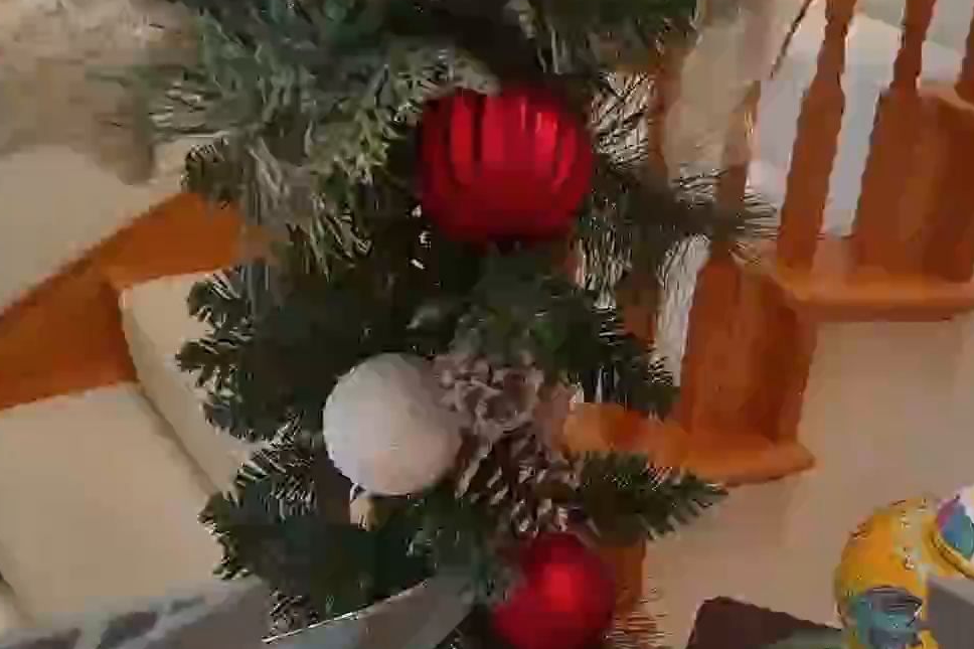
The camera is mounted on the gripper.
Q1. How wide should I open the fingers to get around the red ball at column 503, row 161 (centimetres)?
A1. 7.2 cm

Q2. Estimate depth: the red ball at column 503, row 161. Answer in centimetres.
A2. 39.4 cm

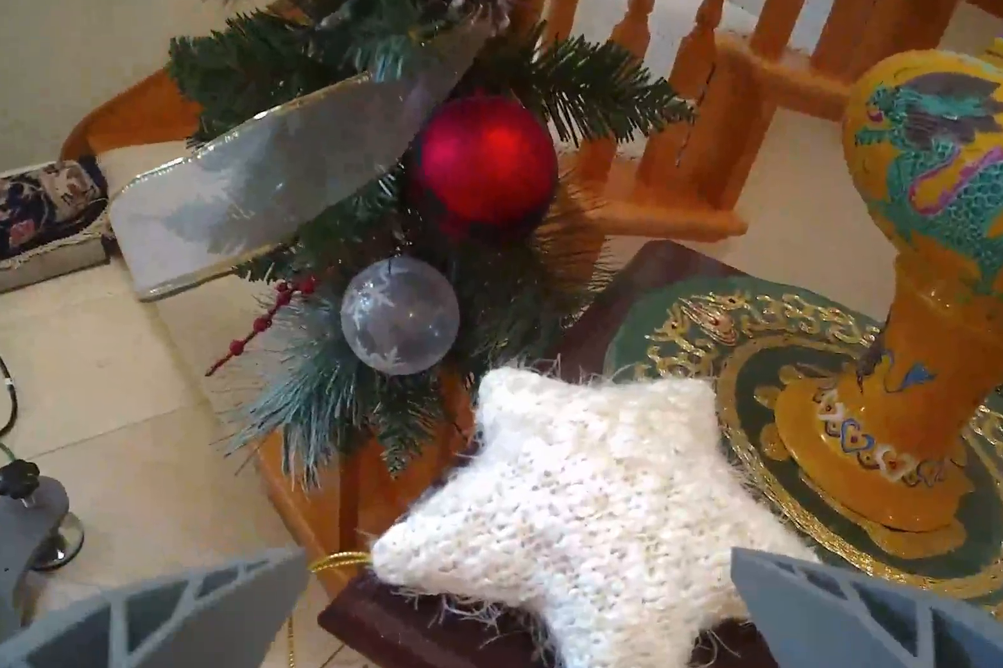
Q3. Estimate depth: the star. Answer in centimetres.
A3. 15.7 cm

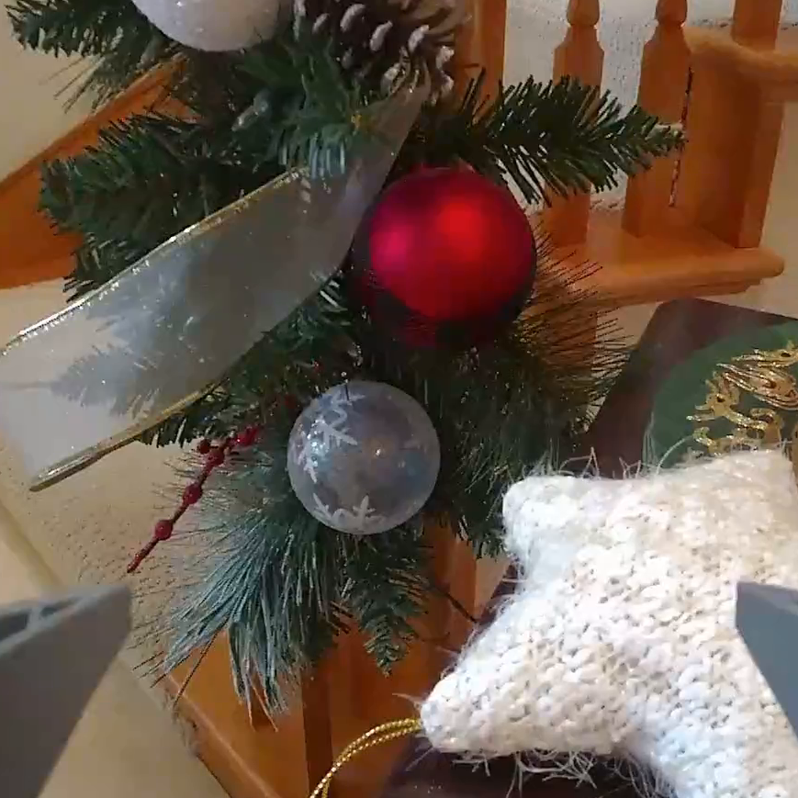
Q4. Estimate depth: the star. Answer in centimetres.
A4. 18.5 cm

